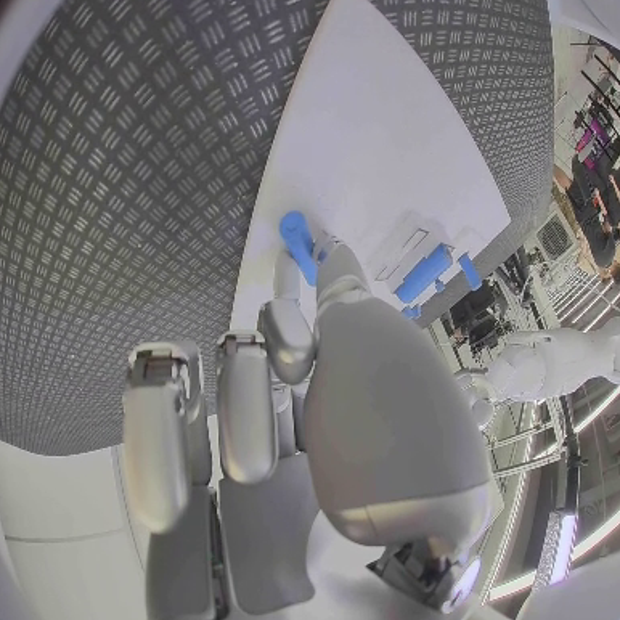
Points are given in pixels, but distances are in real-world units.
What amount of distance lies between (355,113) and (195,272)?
10.9 centimetres

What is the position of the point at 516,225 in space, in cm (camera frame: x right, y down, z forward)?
(40.1, -14.1, 29.2)

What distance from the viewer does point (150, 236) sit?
8.8 cm

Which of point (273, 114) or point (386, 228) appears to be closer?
point (273, 114)

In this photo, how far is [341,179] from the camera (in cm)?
10.8

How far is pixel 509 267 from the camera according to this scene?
56.5 centimetres

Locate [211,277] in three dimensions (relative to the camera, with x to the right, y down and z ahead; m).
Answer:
(-0.062, -0.017, 0.129)

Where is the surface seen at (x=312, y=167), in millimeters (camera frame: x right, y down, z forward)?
(0, -56, 98)

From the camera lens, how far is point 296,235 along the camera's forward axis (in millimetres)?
115

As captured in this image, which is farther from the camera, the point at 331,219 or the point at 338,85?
the point at 331,219

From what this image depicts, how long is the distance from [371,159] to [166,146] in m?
0.10

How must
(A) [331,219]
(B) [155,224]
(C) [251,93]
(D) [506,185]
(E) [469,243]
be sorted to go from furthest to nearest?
(E) [469,243]
(D) [506,185]
(A) [331,219]
(B) [155,224]
(C) [251,93]

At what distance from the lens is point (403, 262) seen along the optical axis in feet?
0.63

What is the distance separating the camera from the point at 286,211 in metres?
0.11

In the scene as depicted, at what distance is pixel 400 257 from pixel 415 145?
0.10 metres

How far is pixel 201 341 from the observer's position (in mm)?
179

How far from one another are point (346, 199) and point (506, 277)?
84.7 cm

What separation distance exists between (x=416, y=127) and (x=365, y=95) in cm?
3.9

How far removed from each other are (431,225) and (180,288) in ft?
0.66

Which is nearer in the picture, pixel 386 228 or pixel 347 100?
pixel 347 100

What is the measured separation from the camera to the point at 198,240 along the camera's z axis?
4.11 inches

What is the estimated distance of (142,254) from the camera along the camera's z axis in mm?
92

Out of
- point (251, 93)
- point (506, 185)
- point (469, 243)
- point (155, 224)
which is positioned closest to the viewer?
point (251, 93)
